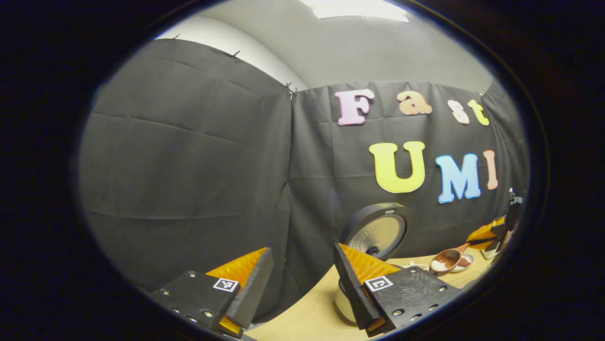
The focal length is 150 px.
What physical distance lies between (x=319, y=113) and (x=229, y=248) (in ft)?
3.90

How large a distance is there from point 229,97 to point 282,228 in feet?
3.29

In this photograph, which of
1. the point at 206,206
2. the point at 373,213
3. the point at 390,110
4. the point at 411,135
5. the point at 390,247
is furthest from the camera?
the point at 390,110

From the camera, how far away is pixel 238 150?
76.4 centimetres

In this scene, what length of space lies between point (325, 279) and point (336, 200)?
53.1 centimetres

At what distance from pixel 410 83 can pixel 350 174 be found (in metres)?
1.06

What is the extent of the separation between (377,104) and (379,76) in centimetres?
200.6

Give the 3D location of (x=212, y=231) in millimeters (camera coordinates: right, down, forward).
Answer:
(-417, 312, 554)

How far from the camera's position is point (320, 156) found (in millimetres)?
1021

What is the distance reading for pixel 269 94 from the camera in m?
1.05

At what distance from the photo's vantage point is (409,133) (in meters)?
0.79

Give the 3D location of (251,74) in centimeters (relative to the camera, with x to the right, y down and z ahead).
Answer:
(-40.4, -86.0, 89.5)

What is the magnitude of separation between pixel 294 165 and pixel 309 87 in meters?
2.76

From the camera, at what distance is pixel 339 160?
95.1 cm

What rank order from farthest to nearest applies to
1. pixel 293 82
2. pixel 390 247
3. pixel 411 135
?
pixel 293 82 → pixel 411 135 → pixel 390 247

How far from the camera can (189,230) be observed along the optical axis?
1.533ft

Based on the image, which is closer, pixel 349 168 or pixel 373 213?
pixel 373 213

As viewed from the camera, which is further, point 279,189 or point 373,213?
point 279,189

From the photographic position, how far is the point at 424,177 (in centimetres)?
68.4

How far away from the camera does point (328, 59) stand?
6.327 ft

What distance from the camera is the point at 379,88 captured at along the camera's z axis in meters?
0.95

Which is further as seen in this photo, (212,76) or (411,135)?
(411,135)

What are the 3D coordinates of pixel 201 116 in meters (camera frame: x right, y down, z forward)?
(-0.506, -0.312, 0.582)
